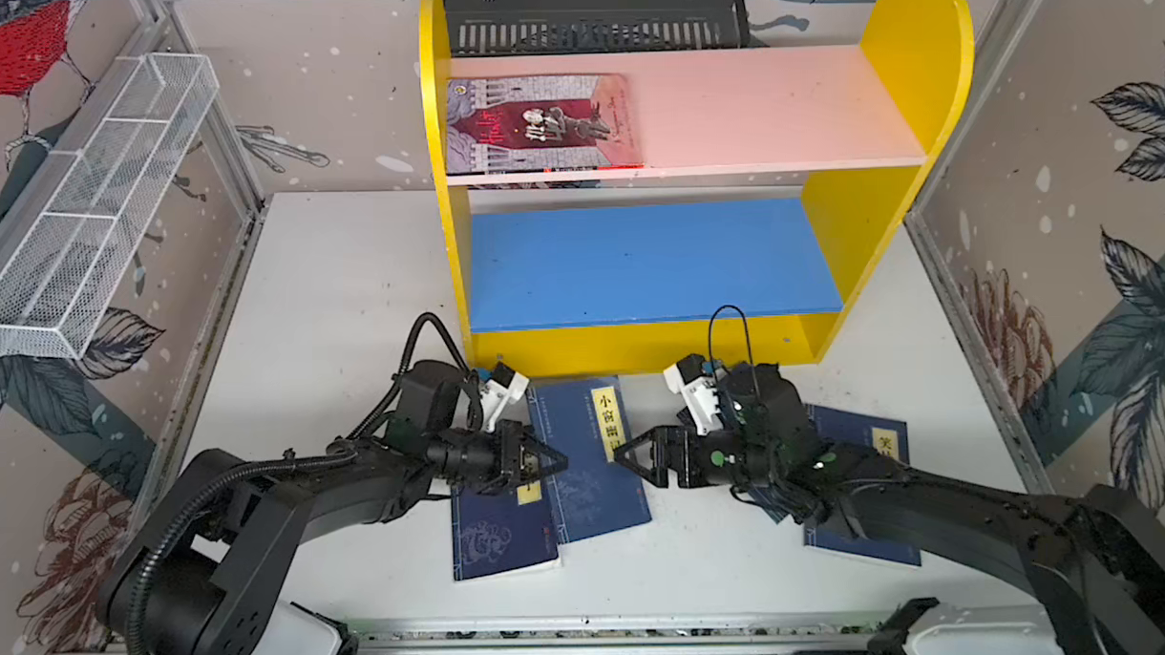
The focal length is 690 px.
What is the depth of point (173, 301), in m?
1.126
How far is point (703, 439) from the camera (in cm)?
76.8
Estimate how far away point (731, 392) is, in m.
0.703
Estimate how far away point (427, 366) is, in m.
0.766
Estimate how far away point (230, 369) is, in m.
1.021
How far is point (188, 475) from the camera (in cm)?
48.6
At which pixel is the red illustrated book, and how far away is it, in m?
(497, 124), 0.719 m
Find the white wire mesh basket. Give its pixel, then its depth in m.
(128, 148), 0.857 m
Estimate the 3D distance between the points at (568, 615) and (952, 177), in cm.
94.0
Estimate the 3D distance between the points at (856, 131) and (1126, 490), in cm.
54.0
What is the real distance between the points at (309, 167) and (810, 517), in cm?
96.6
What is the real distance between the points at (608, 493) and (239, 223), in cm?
82.9
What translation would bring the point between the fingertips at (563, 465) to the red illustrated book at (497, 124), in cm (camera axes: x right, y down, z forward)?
-7.1, -38.9, -11.8
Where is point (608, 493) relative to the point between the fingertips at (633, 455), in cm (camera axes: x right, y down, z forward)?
-3.0, 4.5, 0.1
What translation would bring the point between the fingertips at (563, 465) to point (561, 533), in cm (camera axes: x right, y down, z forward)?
-0.3, 6.4, -4.3
